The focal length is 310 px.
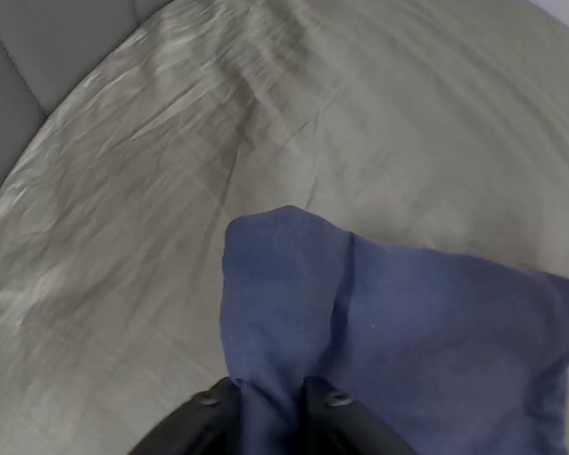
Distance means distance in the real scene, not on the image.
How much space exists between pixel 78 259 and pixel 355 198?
7.64 inches

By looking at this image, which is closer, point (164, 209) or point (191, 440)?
point (191, 440)

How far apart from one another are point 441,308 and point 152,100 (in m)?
0.270

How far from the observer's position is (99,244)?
0.614 feet

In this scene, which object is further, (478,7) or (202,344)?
(478,7)

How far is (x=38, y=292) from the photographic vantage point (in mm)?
168

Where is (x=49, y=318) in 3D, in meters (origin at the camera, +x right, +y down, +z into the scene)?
(-0.155, 0.058, 0.162)

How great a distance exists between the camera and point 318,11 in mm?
324

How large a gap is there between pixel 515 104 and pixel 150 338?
41.4cm

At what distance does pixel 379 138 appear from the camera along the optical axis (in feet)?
0.766

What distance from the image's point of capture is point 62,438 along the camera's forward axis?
131mm

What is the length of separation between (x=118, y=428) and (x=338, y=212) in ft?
0.636

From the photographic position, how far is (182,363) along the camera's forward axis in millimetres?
160

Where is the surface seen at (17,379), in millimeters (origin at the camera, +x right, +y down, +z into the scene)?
(-182, 101, 142)

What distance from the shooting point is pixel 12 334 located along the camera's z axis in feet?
0.504

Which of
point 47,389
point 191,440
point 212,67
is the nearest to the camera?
point 191,440

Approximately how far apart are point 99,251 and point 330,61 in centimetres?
25.9

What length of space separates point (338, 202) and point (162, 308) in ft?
0.430

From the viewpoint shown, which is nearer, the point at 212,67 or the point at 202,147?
the point at 202,147

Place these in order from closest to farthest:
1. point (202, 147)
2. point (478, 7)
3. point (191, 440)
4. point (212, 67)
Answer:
point (191, 440), point (202, 147), point (212, 67), point (478, 7)

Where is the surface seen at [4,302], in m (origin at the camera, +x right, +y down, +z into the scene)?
(-0.203, 0.052, 0.161)

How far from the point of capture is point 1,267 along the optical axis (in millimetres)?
172

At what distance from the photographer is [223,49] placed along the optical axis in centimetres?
27.9
